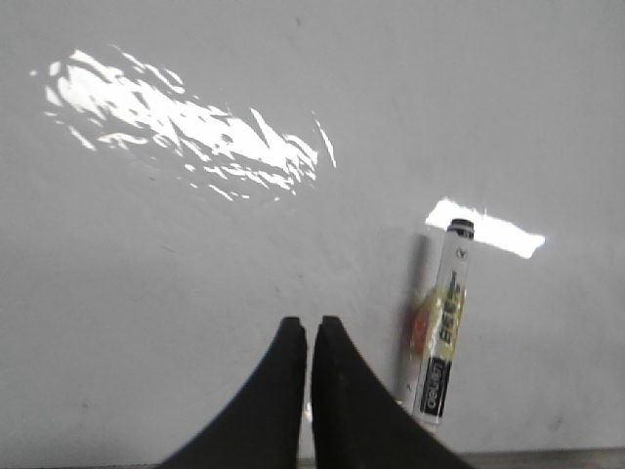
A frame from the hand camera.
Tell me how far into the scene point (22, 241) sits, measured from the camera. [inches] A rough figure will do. 7 inches
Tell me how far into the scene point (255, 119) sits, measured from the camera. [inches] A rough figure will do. 9 inches
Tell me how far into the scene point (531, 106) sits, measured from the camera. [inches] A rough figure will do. 15 inches
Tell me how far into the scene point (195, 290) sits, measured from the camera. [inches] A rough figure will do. 8 inches
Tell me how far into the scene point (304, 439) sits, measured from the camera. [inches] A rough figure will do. 4 inches
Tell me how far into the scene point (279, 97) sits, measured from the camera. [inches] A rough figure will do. 10 inches
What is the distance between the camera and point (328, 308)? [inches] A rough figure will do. 10 inches
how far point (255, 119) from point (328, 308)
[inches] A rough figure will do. 4 inches
